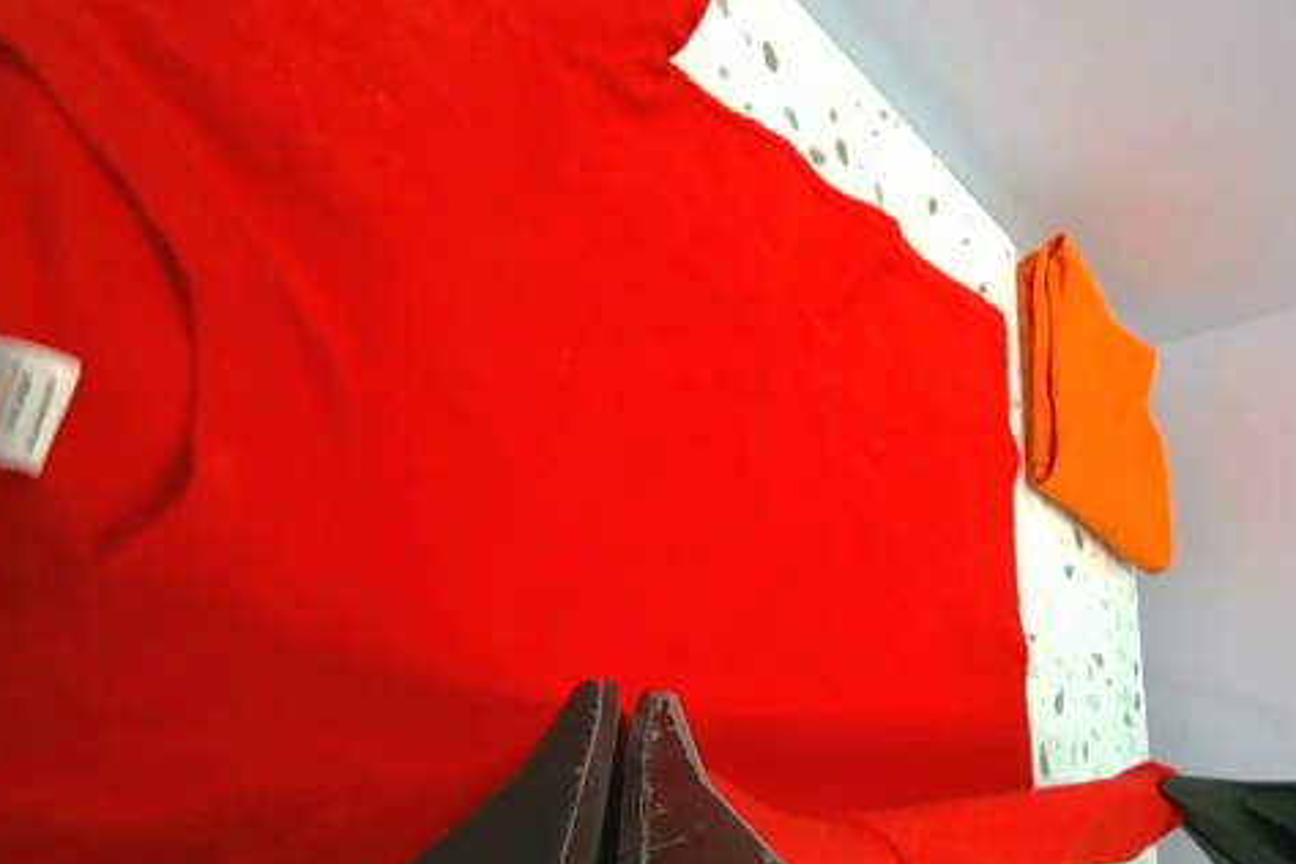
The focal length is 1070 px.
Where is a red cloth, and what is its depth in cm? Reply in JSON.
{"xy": [507, 384], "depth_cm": 36.7}
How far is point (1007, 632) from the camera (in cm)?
64.9
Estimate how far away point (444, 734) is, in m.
0.315
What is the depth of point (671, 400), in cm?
43.5
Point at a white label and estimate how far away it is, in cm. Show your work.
Position in the image: (20, 400)
Endpoints: (5, 465), (38, 344)
Span in pixels = sqrt((38 - 5)^2 + (465 - 344)^2) = 125 px
True span: about 3.0 cm
Distance from the camera = focal length * true span / span in pixels = 1070 * 3.0 / 125 = 25.7 cm
